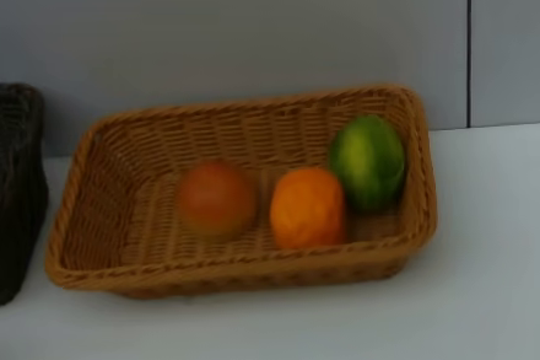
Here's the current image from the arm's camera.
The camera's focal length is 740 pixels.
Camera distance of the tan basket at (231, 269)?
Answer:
52.8 centimetres
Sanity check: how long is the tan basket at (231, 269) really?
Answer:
29.6 centimetres
